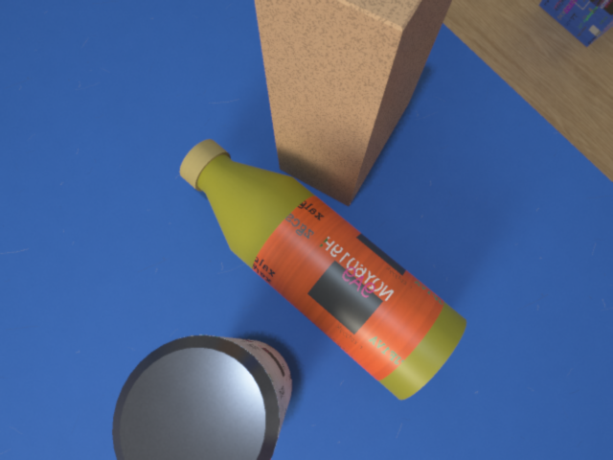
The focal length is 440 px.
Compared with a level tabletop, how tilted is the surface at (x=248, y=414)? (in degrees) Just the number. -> 0
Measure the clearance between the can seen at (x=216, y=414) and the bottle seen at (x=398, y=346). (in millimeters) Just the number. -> 26
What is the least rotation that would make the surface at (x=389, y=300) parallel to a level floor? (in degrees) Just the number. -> 8
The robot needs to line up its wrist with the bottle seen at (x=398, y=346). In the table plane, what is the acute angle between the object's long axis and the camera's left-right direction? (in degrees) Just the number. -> 41
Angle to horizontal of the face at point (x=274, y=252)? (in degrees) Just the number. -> 33
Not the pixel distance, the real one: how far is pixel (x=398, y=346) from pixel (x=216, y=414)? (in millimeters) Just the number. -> 110
